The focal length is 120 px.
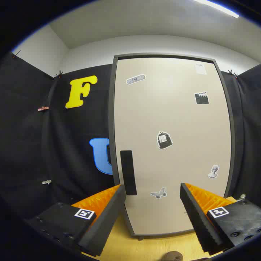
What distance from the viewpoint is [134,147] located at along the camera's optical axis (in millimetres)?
305

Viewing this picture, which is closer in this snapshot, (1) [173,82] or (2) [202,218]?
(2) [202,218]

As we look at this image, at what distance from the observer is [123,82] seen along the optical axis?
1.078 feet

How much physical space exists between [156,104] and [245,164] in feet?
3.178

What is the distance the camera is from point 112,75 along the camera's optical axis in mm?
339

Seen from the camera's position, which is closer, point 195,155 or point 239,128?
point 195,155

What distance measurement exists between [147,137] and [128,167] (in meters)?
0.105

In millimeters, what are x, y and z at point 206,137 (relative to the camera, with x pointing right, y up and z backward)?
(206, -22, -275)

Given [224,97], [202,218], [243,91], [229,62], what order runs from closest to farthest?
[202,218] < [224,97] < [243,91] < [229,62]

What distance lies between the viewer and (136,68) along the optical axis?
328 mm

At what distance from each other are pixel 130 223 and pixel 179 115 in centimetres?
43.8

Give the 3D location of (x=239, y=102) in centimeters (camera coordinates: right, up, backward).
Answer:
(89.8, 29.1, -66.7)

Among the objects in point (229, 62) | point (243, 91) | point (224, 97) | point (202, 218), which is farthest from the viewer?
point (229, 62)

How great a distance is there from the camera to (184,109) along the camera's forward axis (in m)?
0.293

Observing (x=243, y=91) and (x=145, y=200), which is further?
(x=243, y=91)

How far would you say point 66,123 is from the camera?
33.50 inches

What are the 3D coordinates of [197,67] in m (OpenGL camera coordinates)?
(0.209, 0.248, -0.296)

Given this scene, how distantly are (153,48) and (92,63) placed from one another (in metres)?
0.639

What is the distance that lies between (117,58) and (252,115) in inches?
39.75

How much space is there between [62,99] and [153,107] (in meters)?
0.903

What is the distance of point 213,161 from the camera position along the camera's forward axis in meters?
0.265

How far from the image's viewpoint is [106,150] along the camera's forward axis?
0.793 metres

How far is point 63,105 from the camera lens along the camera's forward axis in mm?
870
